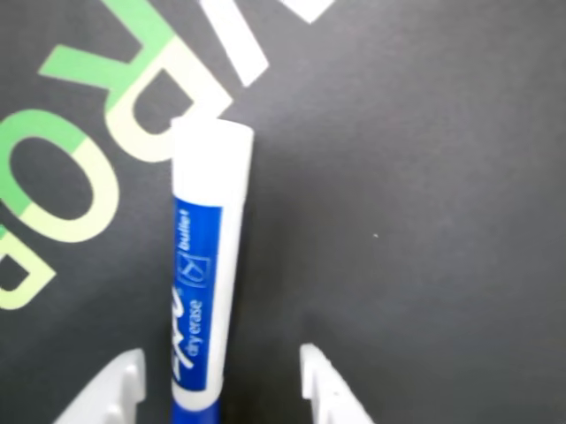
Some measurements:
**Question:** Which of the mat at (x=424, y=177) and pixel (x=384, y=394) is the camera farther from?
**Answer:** pixel (x=384, y=394)

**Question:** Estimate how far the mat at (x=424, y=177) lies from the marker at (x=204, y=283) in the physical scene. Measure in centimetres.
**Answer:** 7

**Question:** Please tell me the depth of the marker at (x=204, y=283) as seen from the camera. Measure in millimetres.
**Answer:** 81

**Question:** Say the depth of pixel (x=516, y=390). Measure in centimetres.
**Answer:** 12

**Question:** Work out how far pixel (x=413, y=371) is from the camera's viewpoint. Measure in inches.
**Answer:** 4

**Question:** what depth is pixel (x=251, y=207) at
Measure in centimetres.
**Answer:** 9

